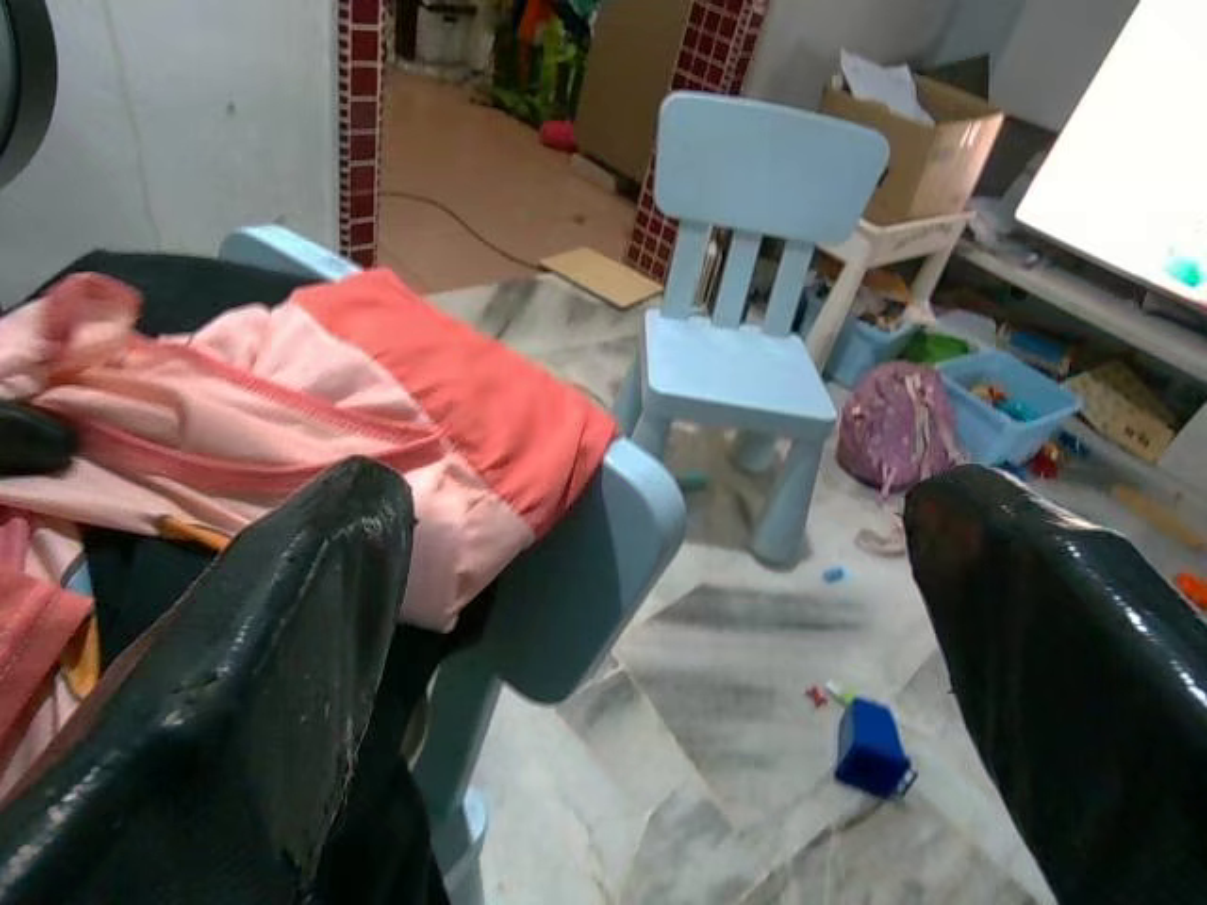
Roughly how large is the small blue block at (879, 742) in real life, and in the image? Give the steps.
Physical size ≈ 11.0 cm
Edge pixels: (863, 789), (890, 711)
Size in the image = √((890 − 863)² + (789 − 711)²) = 83 px
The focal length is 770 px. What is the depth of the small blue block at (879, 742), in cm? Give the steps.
Distance from the camera = focal length × physical size ÷ size in the image = 770 × 11.0 ÷ 83 = 102.0 cm
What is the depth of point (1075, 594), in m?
0.069
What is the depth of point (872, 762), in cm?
101.0
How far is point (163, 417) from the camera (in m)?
0.299
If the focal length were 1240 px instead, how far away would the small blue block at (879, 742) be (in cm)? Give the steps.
Distance from the camera = focal length × physical size ÷ size in the image = 1240 × 11.0 ÷ 83 = 164.3 cm
